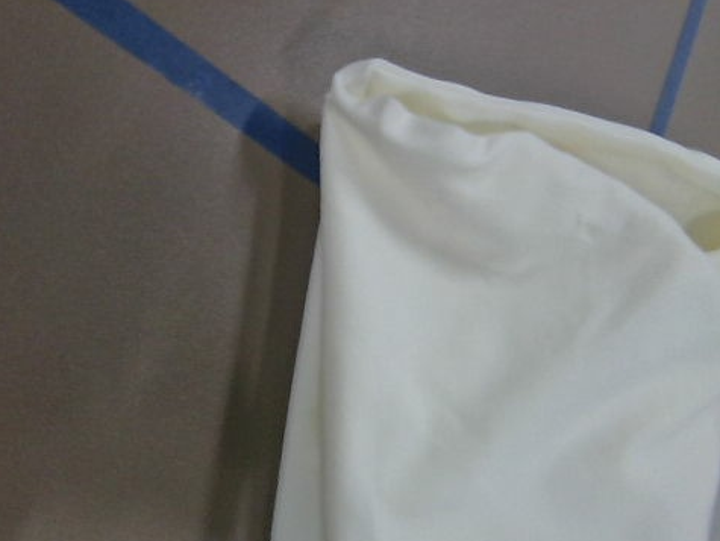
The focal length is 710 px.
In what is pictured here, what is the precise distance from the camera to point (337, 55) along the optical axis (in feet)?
0.659

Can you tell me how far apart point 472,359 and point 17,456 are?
0.126 m

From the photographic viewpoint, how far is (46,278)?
0.516ft

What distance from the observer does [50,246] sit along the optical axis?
0.158 meters

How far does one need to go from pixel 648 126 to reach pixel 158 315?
0.701 ft

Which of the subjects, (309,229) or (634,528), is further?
(634,528)

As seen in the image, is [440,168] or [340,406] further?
[440,168]

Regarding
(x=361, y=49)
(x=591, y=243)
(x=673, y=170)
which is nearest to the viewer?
(x=361, y=49)

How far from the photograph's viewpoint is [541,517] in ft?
0.728

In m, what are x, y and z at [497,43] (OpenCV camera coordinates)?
(0.046, -0.076, 0.237)

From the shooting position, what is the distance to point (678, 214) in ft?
0.902

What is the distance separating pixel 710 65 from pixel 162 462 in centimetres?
28.7

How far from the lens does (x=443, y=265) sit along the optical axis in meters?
0.212

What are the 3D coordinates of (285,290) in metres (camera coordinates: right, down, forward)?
(-0.020, 0.005, 0.191)

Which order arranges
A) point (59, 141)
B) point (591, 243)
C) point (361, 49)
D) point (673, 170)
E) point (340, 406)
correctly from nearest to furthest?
point (59, 141) < point (340, 406) < point (361, 49) < point (591, 243) < point (673, 170)

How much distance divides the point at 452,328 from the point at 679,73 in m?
0.174

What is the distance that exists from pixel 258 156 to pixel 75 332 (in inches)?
2.51

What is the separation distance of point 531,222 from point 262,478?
115mm

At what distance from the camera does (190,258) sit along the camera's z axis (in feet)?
0.576

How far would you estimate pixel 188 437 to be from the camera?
0.175 m

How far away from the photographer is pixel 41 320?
6.16 inches

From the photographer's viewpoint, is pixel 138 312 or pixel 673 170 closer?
pixel 138 312

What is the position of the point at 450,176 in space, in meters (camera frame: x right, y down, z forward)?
(0.027, -0.028, 0.209)
